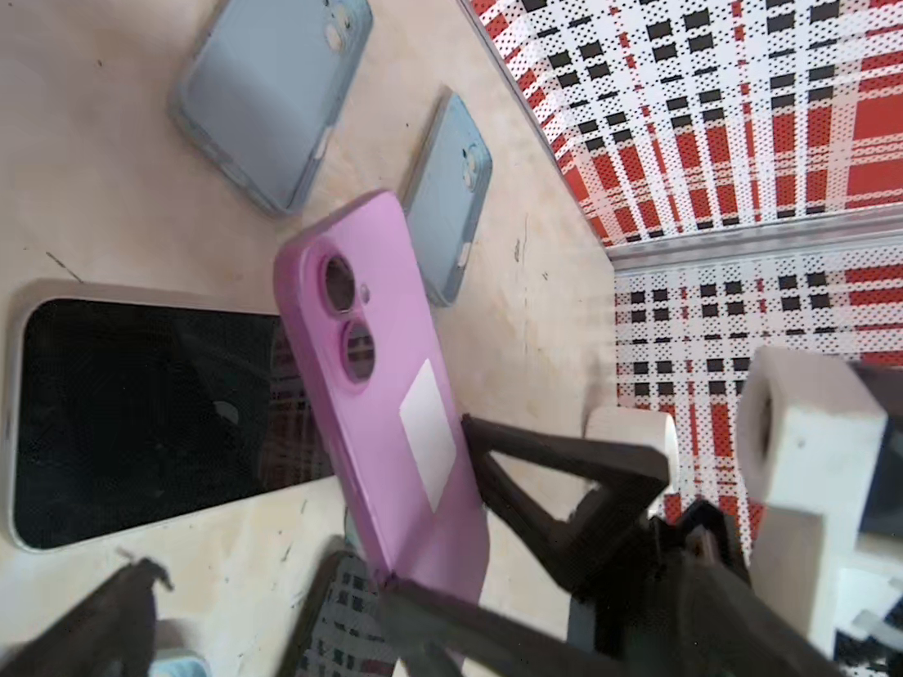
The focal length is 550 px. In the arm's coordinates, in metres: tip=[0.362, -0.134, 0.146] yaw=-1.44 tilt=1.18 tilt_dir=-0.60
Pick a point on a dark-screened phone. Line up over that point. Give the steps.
Dark-screened phone: at (131, 408)
Going straight down, the gripper lands at: (37, 546)
Error right in the picture: about 0.021 m
Error up in the picture: about 0.038 m
Picture right, in the arm's axes = (cos(yaw), sin(yaw)) = (cos(-1.44), sin(-1.44)) = (0.130, -0.991)
Picture up, in the arm's axes = (-sin(yaw), cos(yaw)) = (0.991, 0.130)
Move = error right * picture right + error up * picture up = 0.021 * (0.130, -0.991) + 0.038 * (0.991, 0.130) = (0.040, -0.016) m
New position = tip + move = (0.362, -0.134) + (0.040, -0.016) = (0.402, -0.150) m
Length of the move = sqrt(0.040^2 + (-0.016)^2) = 0.043 m
Lined up to begin with (within 0.02 m)? 0.043 >= 0.02, so no
